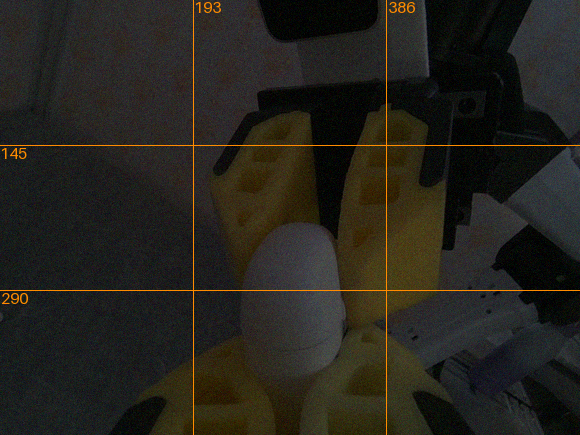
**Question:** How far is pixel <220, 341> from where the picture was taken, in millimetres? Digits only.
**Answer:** 538

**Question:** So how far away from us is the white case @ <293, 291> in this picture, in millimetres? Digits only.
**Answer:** 67

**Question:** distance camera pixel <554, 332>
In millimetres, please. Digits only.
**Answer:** 689

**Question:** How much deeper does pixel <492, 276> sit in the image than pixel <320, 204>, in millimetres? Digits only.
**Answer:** 254

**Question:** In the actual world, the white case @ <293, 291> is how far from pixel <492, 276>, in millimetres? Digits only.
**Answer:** 411

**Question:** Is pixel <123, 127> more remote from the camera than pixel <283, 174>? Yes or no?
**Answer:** Yes

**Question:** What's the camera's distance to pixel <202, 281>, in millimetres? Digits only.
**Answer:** 615

